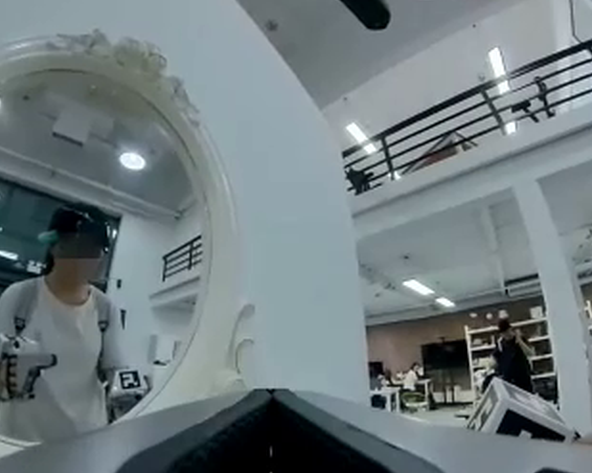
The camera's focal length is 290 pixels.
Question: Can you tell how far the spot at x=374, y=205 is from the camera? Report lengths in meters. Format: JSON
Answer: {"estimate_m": 3.246}

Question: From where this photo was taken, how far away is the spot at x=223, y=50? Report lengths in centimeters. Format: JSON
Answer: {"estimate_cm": 71.0}

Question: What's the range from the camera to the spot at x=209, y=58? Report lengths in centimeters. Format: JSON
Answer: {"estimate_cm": 64.2}

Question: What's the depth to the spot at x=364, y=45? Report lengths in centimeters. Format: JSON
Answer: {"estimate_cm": 360.8}

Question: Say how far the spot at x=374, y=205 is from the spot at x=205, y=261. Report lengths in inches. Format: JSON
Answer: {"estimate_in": 117.6}

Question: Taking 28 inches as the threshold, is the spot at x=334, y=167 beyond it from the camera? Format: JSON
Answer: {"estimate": true}

